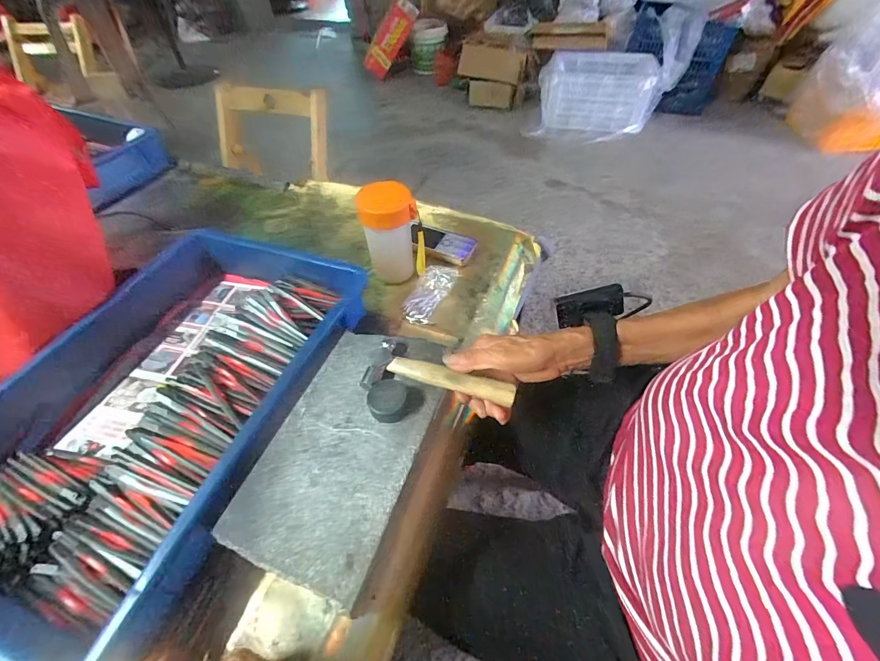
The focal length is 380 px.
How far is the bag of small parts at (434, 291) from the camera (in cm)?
54.5
